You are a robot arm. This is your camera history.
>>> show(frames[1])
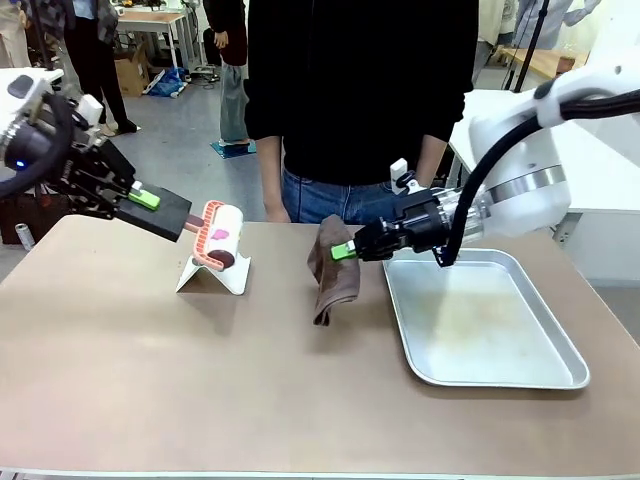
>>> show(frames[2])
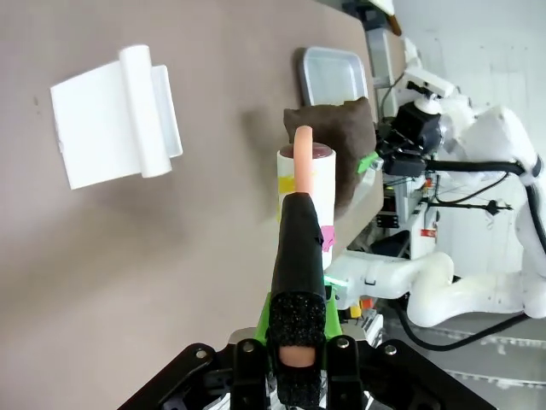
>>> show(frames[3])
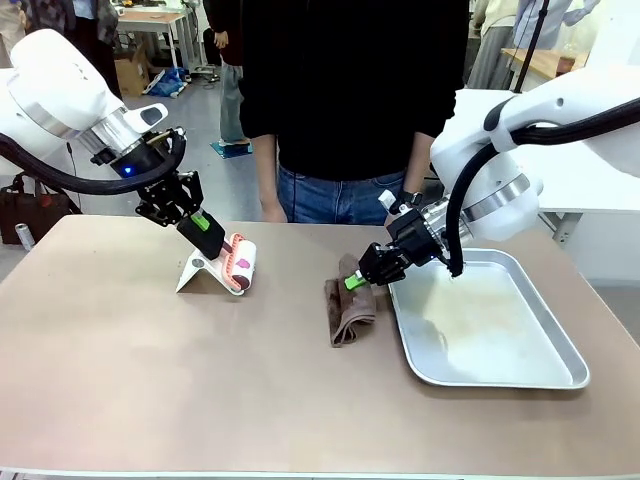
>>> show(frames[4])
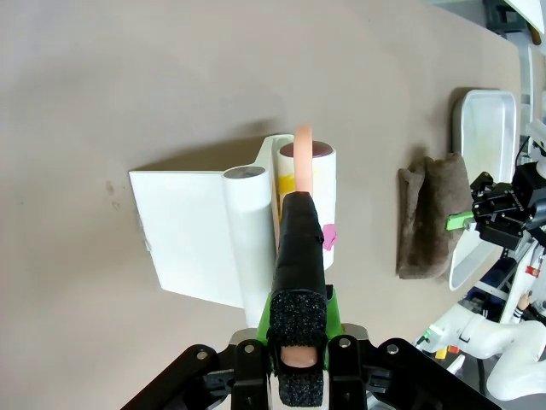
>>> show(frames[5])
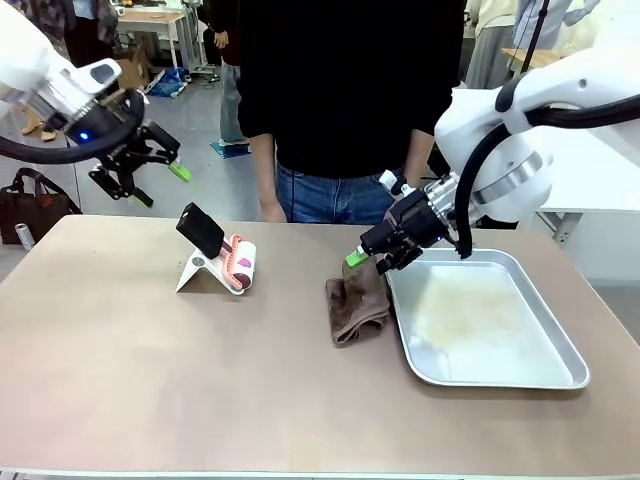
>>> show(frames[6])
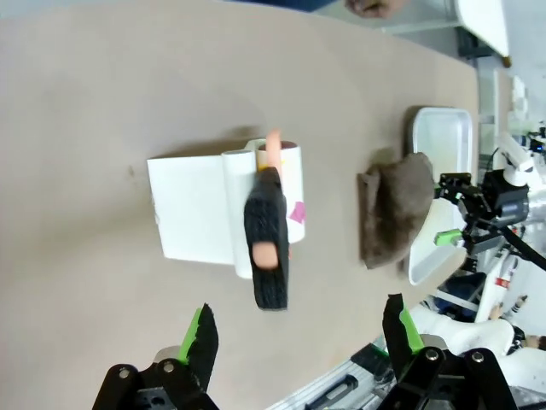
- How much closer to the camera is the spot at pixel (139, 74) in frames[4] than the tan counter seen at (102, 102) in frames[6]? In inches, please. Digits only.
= 1.8
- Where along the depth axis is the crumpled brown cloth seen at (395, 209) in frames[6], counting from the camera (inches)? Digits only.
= 17.6
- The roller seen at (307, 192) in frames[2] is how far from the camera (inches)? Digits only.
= 7.0
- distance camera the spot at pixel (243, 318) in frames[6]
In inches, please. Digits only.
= 15.3
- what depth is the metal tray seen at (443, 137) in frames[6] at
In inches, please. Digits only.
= 23.8
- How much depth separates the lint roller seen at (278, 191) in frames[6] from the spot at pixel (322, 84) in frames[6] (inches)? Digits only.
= 7.0
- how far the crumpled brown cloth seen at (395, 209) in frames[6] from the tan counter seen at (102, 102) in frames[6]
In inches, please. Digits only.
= 16.1
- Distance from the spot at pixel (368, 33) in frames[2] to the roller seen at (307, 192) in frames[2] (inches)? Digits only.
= 155.9
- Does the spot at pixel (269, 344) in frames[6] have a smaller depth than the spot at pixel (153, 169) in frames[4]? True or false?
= false
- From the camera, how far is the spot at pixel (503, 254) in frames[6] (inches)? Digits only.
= 72.7
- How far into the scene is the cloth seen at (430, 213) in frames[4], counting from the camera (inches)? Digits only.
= 14.4
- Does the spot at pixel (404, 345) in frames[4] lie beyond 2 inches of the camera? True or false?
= true
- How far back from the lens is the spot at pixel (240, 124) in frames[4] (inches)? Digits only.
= 9.5
